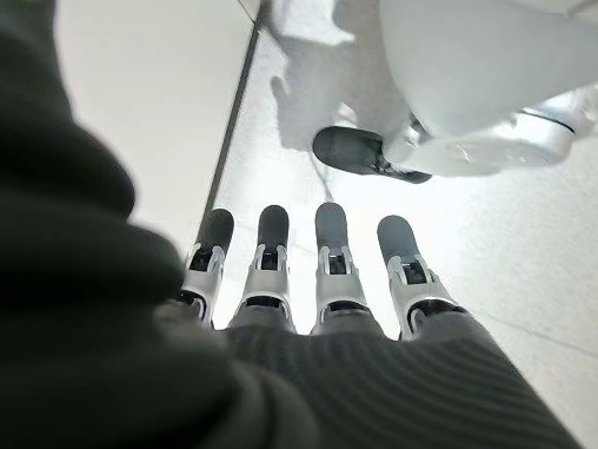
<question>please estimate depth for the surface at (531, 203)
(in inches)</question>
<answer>20</answer>
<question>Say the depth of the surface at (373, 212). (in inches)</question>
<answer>21</answer>
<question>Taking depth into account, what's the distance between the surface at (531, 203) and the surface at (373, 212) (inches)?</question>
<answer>8</answer>
